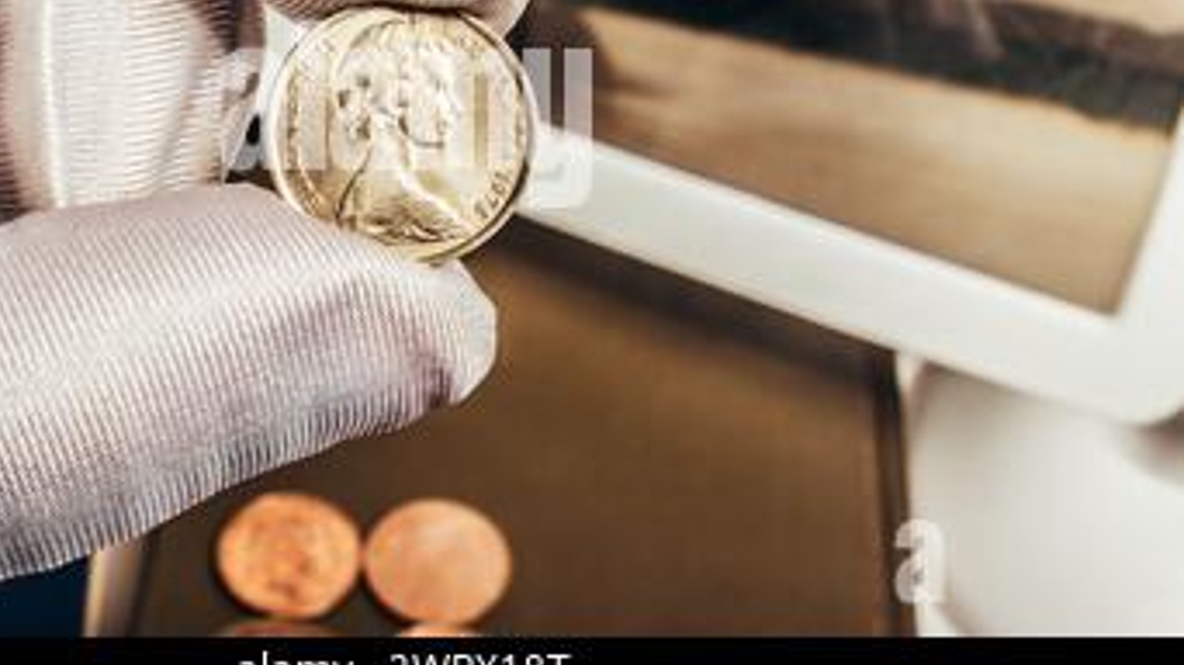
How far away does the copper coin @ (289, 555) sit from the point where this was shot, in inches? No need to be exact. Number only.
12
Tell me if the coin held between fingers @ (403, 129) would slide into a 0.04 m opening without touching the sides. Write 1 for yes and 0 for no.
1
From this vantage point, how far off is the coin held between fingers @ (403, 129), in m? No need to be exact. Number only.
0.21
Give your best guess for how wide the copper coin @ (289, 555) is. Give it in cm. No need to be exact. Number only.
2
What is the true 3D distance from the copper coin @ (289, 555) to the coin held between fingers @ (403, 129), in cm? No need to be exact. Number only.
11
